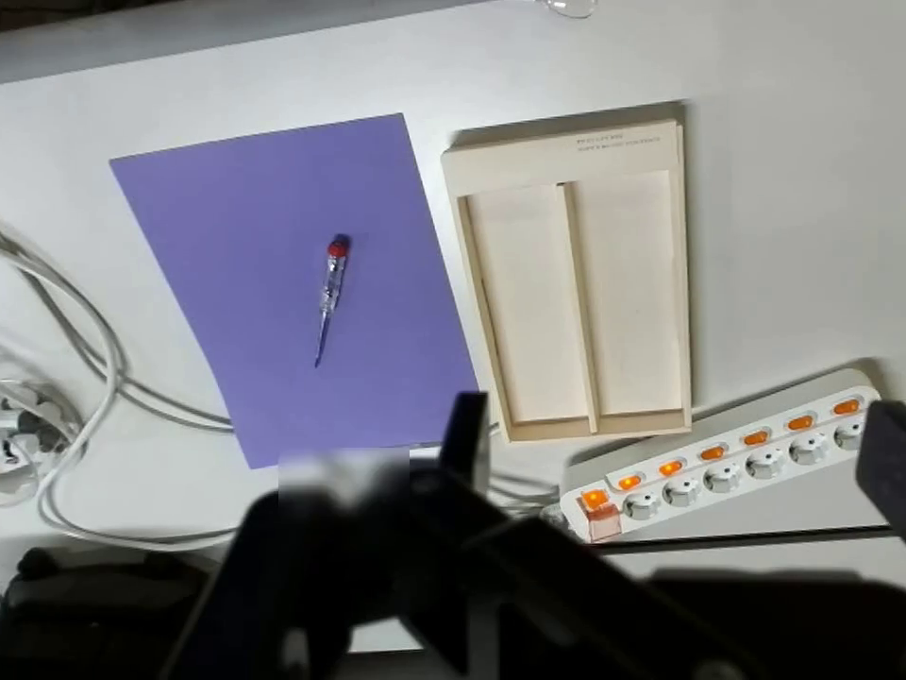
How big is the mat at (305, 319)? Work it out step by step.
True size ≈ 31.9 cm
Edges: (255, 135), (340, 447)
Apparent size = √((340 - 255)² + (447 - 135)²) = 323 px
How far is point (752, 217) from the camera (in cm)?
57.4
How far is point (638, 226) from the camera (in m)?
0.576
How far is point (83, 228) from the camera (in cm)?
61.6
